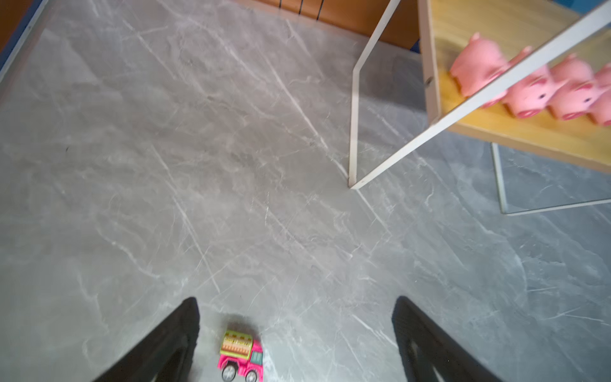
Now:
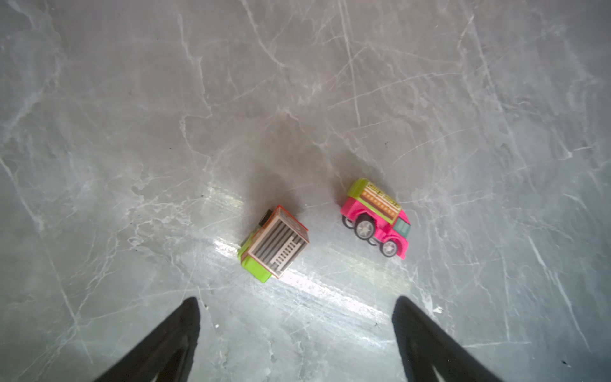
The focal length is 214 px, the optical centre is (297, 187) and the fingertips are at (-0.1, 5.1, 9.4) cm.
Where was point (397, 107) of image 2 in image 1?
[241, 271]
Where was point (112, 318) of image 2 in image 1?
out of view
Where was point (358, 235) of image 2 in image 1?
[225, 380]
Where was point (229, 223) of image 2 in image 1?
out of view
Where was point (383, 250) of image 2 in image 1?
[247, 381]
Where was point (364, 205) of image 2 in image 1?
[225, 355]
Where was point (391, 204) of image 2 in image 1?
[244, 344]
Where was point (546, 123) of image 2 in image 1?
[330, 244]
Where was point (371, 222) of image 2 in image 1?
[232, 365]
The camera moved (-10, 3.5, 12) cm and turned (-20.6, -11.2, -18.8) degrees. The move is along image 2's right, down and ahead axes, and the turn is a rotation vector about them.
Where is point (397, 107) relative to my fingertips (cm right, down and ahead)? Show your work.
In image 1: (241, 271)
Lens distortion: small
With the camera's turn undone = (241, 271) rotated by (20.6, 11.2, 18.8) degrees = (276, 176)
Shift in x = 276 − 397 = -121 px
Pixels from centre = 276 − 297 = -21 px
Depth = (focal length × move right − pixels from centre × move ahead) ÷ shift = (214 × (-10) − (-21) × 12) ÷ (-121) = (-2140 − (-252)) ÷ (-121) = -1888 ÷ (-121) = 15.6 cm
Right of the camera ≈ 7.3 cm
Down from the camera ≈ -5.5 cm
Offset = (right, down, depth) − fingertips = (7.3, -5.5, 15.6) − (-0.1, 5.1, 9.4) = (7.4, -10.6, 6.2) cm
Between the fingers? no
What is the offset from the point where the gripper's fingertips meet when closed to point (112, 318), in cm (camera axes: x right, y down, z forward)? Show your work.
In image 1: out of view, so can't triangulate
Depth ≈ 16.7 cm
Right of the camera ≈ -14.5 cm
Down from the camera ≈ 9.6 cm
Offset = (right, down, depth) − fingertips = (-14.5, 9.6, 16.7) − (-0.1, 5.1, 9.4) = (-14.4, 4.5, 7.3) cm
Between the fingers? no
